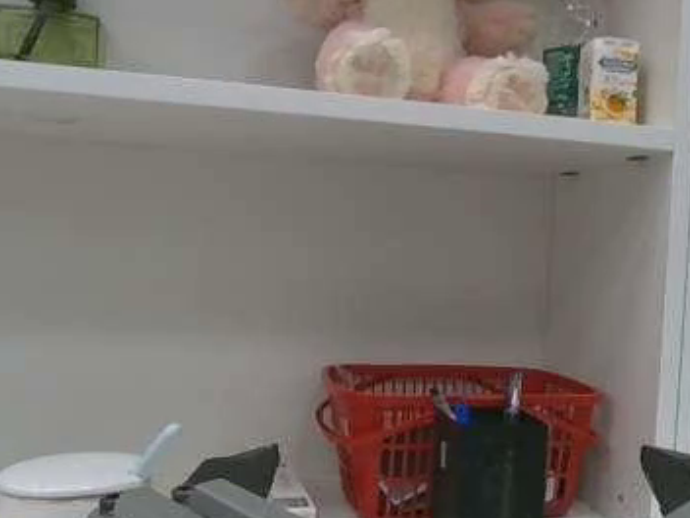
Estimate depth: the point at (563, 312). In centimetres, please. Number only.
79.3
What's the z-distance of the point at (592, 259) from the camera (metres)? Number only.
0.733
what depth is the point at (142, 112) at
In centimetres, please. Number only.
58.8
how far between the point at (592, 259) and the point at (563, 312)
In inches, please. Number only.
3.3
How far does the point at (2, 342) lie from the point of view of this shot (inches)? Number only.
29.9
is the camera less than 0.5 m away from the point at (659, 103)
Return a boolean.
False
